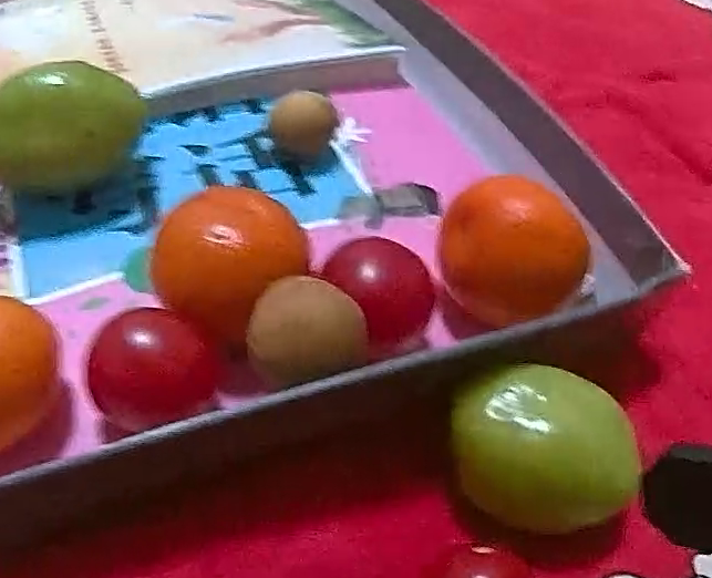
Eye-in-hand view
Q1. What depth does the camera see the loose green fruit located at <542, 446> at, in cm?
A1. about 14.3 centimeters

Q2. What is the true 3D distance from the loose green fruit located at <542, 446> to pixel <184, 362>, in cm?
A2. about 8.0 centimeters

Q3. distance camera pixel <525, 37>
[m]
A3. about 0.321 meters

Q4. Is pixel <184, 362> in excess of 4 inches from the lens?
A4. yes

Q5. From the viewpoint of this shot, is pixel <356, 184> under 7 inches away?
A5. no

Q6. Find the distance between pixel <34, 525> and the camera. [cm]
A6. about 12.7 centimeters

